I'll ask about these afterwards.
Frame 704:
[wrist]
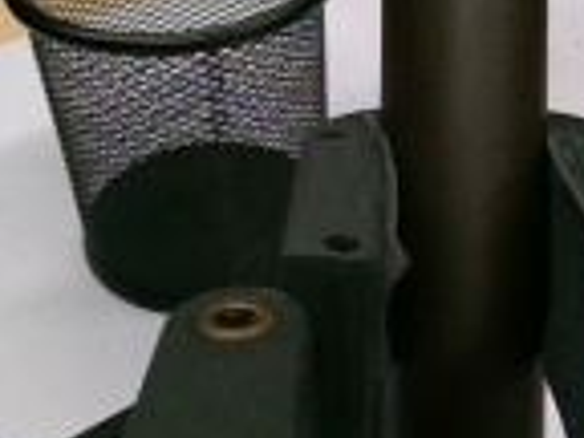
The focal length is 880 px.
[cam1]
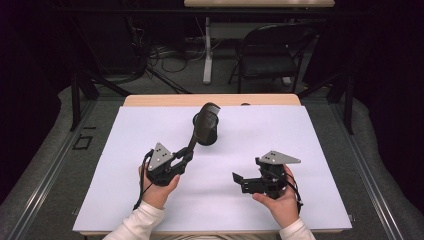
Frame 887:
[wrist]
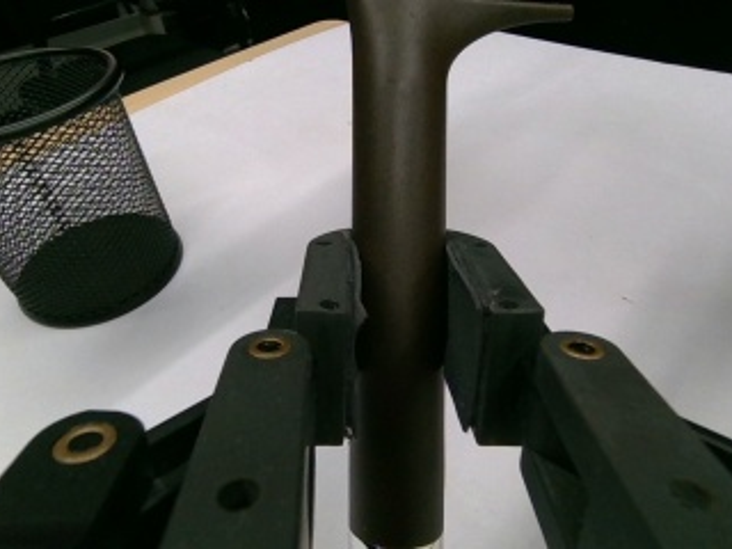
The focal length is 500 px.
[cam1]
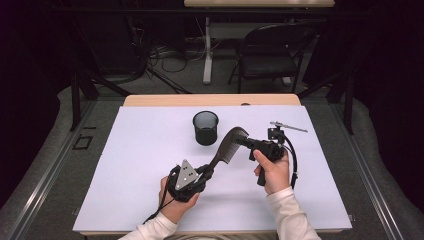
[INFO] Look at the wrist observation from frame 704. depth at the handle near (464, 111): 86mm
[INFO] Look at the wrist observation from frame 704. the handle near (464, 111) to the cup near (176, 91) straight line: 147mm
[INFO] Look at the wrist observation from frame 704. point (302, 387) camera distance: 65mm
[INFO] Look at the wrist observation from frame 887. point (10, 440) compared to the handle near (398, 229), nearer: The handle near (398, 229)
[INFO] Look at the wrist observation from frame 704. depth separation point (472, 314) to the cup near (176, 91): 136mm
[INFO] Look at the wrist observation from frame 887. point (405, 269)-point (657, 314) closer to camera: Point (405, 269)
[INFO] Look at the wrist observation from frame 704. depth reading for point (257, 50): 224mm
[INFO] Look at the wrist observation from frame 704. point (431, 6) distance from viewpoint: 86mm
